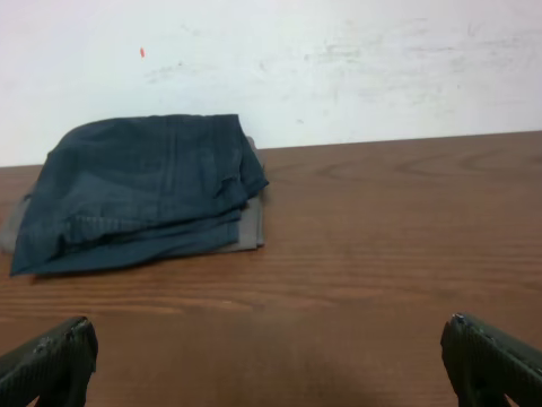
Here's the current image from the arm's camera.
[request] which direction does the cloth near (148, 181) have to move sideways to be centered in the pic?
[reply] right
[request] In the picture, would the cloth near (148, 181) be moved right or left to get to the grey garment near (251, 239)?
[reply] right
